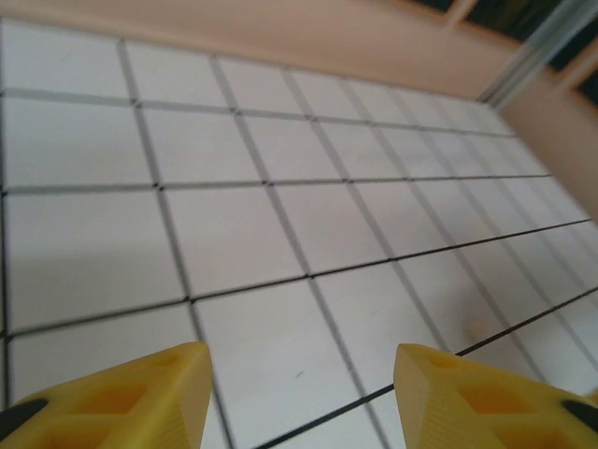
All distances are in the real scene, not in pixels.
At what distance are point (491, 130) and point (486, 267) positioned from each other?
38.0 centimetres

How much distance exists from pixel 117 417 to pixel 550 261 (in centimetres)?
56.3

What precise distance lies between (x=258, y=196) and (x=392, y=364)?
0.589 ft

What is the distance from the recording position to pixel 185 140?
337 mm

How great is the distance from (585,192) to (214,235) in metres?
0.728

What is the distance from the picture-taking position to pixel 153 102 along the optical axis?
13.75 inches

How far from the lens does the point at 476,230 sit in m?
0.454

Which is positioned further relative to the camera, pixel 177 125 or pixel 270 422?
pixel 177 125

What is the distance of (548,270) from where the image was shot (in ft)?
1.543

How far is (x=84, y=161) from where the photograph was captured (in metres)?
0.279

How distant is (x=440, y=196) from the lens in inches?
18.34

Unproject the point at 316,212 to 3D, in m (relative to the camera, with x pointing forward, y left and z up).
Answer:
(0.353, -0.018, 0.013)

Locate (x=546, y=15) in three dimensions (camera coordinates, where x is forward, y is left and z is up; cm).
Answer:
(67.5, -45.9, 38.9)

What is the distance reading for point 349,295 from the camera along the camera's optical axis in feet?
1.018

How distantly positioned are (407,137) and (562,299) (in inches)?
11.12

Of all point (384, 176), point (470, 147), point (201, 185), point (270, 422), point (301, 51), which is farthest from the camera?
point (470, 147)

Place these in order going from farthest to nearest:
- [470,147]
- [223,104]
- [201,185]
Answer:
1. [470,147]
2. [223,104]
3. [201,185]

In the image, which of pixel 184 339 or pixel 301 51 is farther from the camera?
pixel 301 51

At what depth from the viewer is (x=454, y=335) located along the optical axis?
33.4 centimetres

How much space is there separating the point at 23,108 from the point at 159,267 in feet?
0.559

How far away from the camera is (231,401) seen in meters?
0.223

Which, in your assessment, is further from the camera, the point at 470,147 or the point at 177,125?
the point at 470,147

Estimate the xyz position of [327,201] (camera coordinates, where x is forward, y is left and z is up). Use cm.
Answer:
(36.9, -3.0, 2.5)
